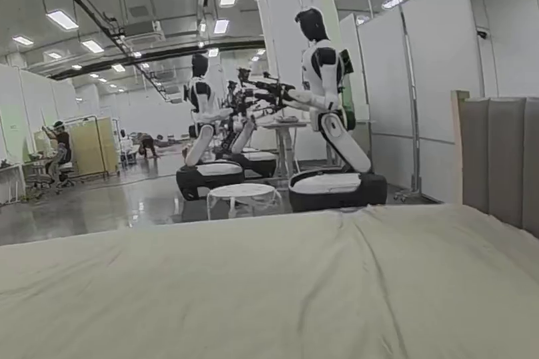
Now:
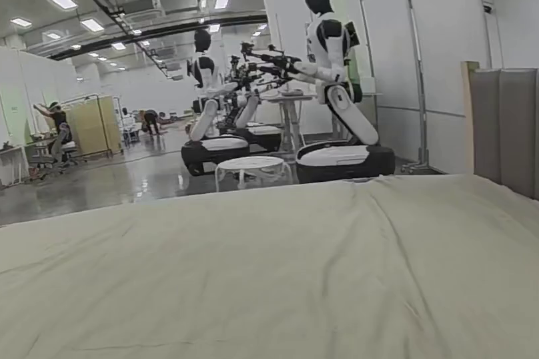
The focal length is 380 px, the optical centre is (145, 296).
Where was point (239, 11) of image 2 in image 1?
[237, 36]
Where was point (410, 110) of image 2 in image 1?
[404, 138]
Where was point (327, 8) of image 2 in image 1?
[322, 36]
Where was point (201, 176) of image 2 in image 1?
[196, 201]
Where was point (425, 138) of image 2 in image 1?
[418, 166]
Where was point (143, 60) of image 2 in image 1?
[142, 83]
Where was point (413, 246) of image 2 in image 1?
[394, 279]
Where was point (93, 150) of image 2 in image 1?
[90, 171]
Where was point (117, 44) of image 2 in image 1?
[116, 66]
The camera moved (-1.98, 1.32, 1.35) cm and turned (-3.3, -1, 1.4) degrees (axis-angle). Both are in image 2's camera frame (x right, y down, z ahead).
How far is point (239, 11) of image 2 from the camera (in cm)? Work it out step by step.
In image 1: (237, 36)
Lens distortion: too large to triangulate
Estimated depth ≈ 659.5 cm
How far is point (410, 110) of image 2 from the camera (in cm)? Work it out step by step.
In image 1: (404, 138)
Lens distortion: too large to triangulate
Estimated depth ≈ 270.7 cm
